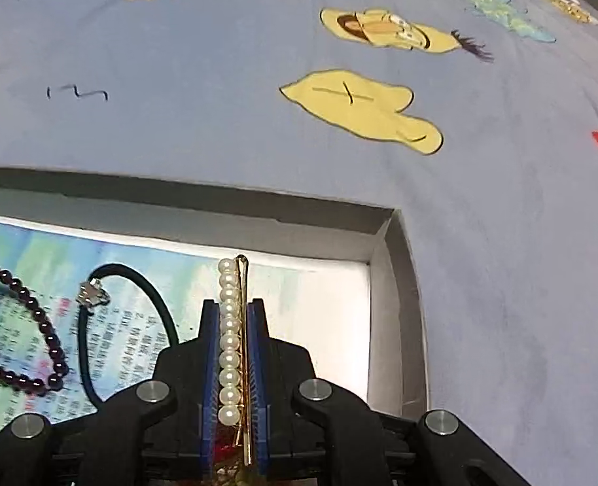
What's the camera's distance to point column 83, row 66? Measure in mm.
Around 239 millimetres.

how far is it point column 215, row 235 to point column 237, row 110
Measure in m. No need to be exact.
About 0.10 metres, straight-line.

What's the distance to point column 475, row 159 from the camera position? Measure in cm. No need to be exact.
22 centimetres from the camera.

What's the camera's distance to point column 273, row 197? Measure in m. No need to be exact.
It's roughly 0.14 metres from the lens.

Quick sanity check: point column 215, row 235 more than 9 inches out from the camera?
nope

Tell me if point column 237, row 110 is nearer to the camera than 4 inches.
nope

